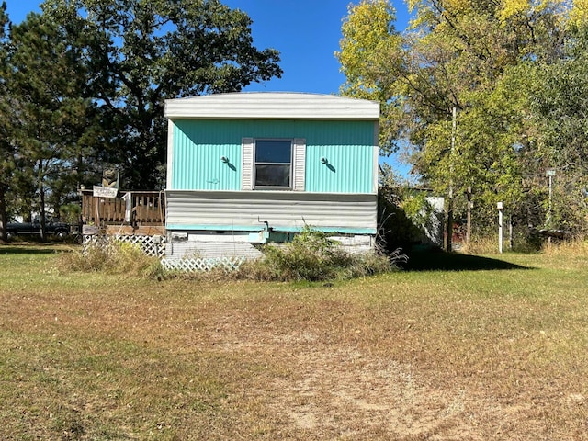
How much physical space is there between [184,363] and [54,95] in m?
21.0

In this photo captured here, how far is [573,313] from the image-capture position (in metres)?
6.55

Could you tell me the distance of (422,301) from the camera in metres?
7.35

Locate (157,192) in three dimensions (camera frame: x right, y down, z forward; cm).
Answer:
(-321, -66, 1181)

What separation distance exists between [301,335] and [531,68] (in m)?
13.9

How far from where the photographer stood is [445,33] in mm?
23078

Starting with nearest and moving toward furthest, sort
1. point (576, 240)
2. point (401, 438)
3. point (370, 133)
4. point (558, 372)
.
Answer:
point (401, 438) → point (558, 372) → point (370, 133) → point (576, 240)

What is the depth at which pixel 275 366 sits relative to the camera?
15.0 feet

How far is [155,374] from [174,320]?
2230mm

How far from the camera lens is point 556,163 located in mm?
12250

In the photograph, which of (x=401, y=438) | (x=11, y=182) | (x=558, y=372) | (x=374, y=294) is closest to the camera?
(x=401, y=438)

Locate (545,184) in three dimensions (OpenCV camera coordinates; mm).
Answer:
(8258, -1193, 16484)

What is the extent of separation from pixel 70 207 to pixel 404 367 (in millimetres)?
19655

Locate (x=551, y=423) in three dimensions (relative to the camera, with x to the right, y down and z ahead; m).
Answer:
(1.70, 1.34, 3.31)

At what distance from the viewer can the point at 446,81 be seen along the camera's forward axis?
20.0 meters

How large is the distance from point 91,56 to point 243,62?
7.19m

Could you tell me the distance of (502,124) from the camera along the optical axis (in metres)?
17.5

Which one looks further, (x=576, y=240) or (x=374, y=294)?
(x=576, y=240)

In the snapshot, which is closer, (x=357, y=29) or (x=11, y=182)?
(x=11, y=182)

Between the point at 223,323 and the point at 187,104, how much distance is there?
6035 millimetres

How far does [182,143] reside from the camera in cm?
1094

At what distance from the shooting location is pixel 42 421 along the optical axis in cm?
320

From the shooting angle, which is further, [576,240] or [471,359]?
[576,240]
